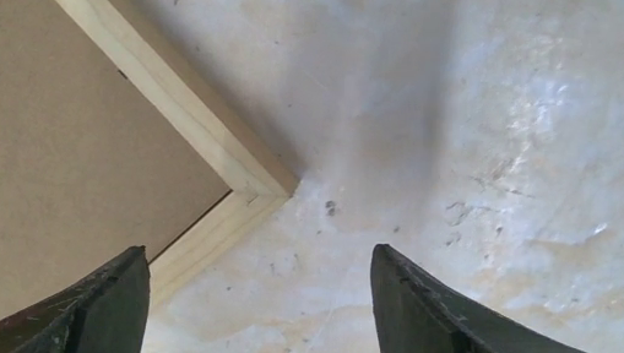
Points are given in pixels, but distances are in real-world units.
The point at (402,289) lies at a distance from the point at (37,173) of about 6.8 in.
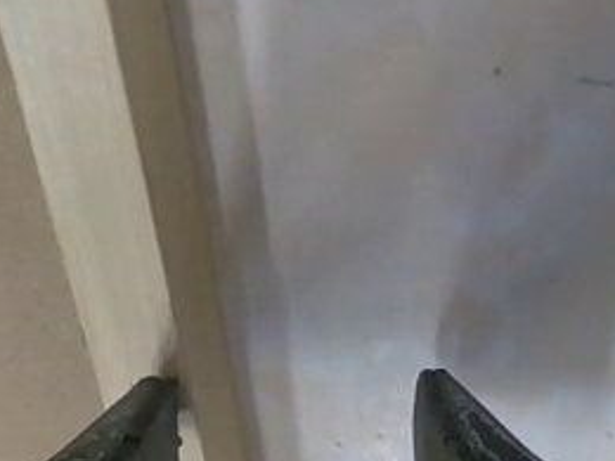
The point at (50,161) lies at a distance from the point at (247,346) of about 1.7 in.
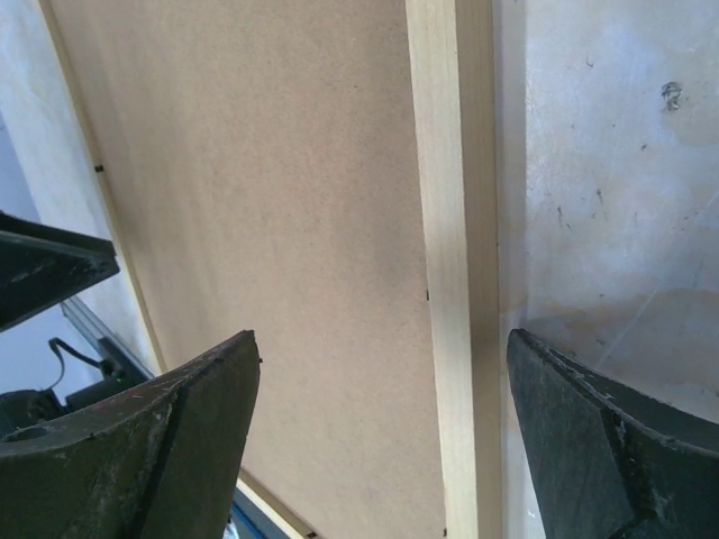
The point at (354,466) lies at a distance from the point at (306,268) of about 4.2 in.
